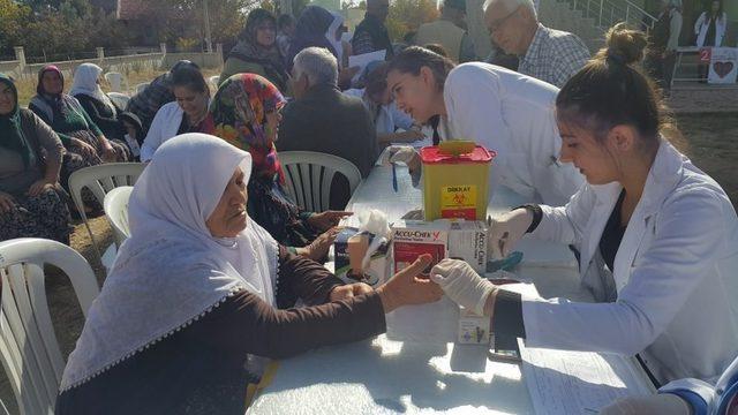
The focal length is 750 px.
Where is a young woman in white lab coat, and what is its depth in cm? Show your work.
Position in the image: (487, 120)
Opposite edges: (392, 60), (581, 180)
Apparent size = √((581 − 392)² + (180 − 60)²) = 224 px
True size ≈ 71.1 cm
Distance = focal length × true size ÷ apparent size = 750 × 71.1 ÷ 224 = 238.1 cm
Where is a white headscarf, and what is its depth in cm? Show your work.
Position in the image: (173, 256)
Opposite edges: (65, 390), (240, 150)
Apparent size = √((240 − 65)² + (390 − 150)²) = 297 px
True size ≈ 64.1 cm
Distance = focal length × true size ÷ apparent size = 750 × 64.1 ÷ 297 = 161.9 cm
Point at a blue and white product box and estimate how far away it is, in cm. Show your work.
Position in the image: (359, 251)
Opposite edges: (336, 236), (385, 280)
Apparent size = √((385 − 336)² + (280 − 236)²) = 66 px
True size ≈ 16.2 cm
Distance = focal length × true size ÷ apparent size = 750 × 16.2 ÷ 66 = 184.1 cm
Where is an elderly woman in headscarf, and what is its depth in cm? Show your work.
Position in the image: (258, 136)
Opposite edges: (231, 78), (302, 244)
Apparent size = √((302 − 231)² + (244 − 78)²) = 181 px
True size ≈ 62.5 cm
Distance = focal length × true size ÷ apparent size = 750 × 62.5 ÷ 181 = 259.0 cm
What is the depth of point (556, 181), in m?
2.416
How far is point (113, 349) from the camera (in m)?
1.590
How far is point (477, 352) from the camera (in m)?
1.602
